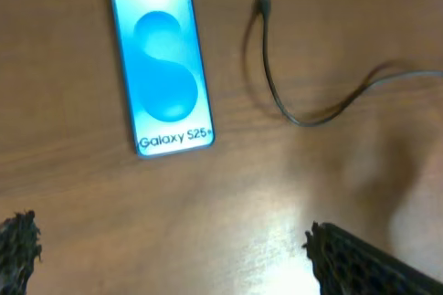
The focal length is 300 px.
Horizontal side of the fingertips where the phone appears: left
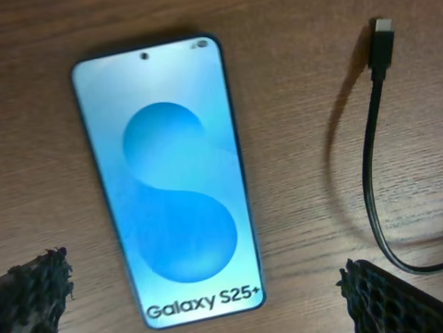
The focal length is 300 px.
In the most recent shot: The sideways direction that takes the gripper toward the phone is left.
